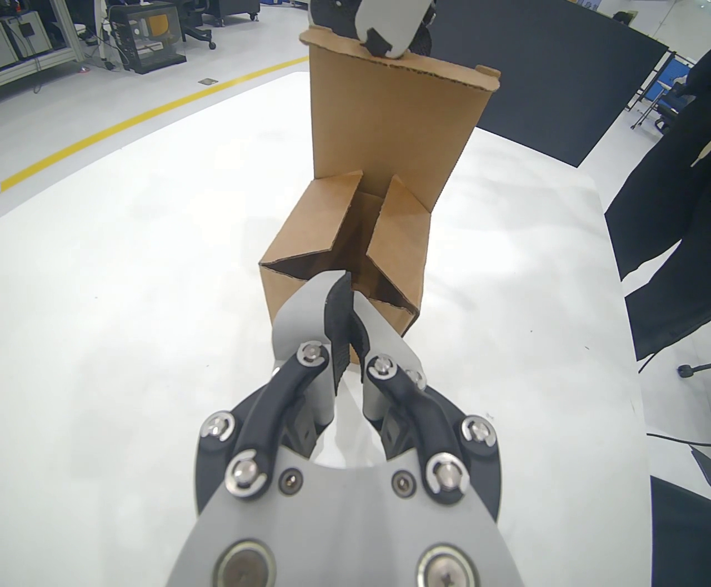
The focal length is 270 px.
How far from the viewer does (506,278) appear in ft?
0.860

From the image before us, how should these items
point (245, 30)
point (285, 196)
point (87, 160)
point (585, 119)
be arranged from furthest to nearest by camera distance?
1. point (245, 30)
2. point (87, 160)
3. point (585, 119)
4. point (285, 196)

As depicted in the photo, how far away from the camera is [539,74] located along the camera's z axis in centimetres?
74.0

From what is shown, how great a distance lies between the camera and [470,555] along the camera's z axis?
47 mm

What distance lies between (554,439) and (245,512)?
214mm

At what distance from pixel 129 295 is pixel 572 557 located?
34.7 centimetres

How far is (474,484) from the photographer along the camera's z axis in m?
0.061

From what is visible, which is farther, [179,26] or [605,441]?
[179,26]

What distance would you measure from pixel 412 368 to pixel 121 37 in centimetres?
307.8

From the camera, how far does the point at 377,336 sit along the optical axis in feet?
0.333

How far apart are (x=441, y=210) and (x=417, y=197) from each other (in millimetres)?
183

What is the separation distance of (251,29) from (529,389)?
4.578m

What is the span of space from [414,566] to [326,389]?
50 mm

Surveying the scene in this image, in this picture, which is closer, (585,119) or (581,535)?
(581,535)

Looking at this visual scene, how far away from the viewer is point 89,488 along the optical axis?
0.427 ft

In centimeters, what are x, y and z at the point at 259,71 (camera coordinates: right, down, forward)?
(-76.0, -195.1, 219.8)

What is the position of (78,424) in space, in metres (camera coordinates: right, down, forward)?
(-0.161, 0.077, 0.147)

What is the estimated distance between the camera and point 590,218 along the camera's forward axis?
35.1cm

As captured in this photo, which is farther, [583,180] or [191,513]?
[583,180]

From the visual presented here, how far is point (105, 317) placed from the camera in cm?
18.7

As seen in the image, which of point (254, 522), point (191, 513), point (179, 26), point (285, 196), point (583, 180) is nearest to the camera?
point (254, 522)

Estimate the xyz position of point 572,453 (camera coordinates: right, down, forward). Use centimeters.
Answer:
(15.7, 10.9, 17.2)

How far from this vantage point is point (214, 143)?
33.1cm
